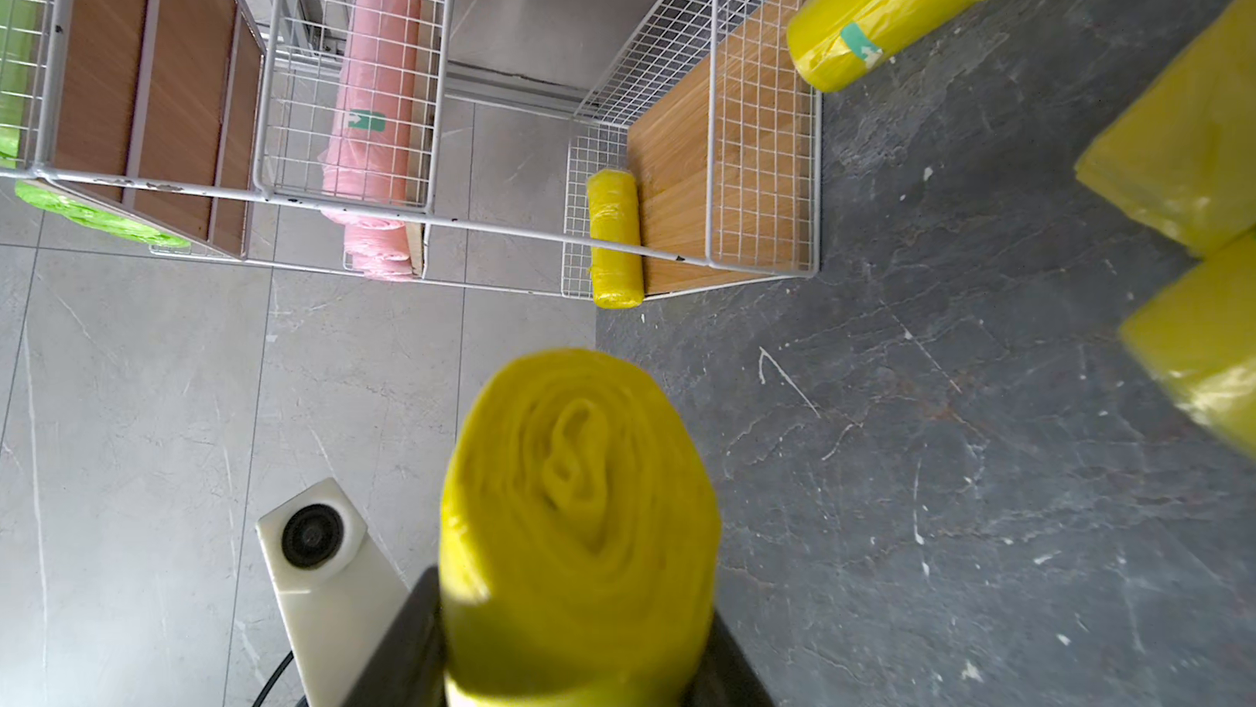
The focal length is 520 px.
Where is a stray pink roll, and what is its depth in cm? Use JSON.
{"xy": [378, 173], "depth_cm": 25.7}
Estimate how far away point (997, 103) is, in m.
0.237
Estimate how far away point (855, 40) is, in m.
0.271
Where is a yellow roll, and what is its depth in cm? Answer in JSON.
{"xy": [580, 416], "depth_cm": 7.7}
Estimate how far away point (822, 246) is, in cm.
33.1
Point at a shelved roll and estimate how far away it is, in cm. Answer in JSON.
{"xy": [616, 270], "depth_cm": 53.0}
